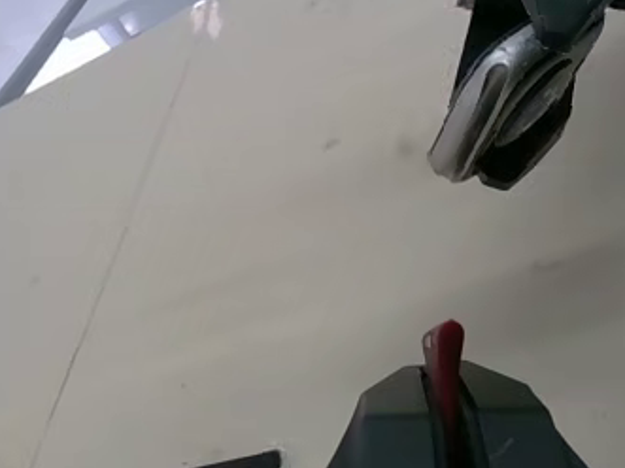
Okay, how far behind the surface at (199, 387) does the surface at (185, 227) sit?
A. 2.9 centimeters
B. 12.5 centimeters
C. 6.0 centimeters
Answer: B.
How far does the dark red strap at (444, 359) lie from the point of view of this shot?
A. 8.6 centimeters
B. 16.5 centimeters
Answer: A.
Work out how far the surface at (104, 427) is from the camera's viewpoint.
A. 35.9 centimeters
B. 57.4 centimeters
Answer: A.
Which sits closer to the camera, the surface at (235, 316) or the surface at (6, 372), in this frame?
A. the surface at (235, 316)
B. the surface at (6, 372)
Answer: A.
What's the distance between the dark red strap at (444, 359) and the surface at (199, 387)?
A. 27.1 centimeters
B. 12.8 centimeters
Answer: A.
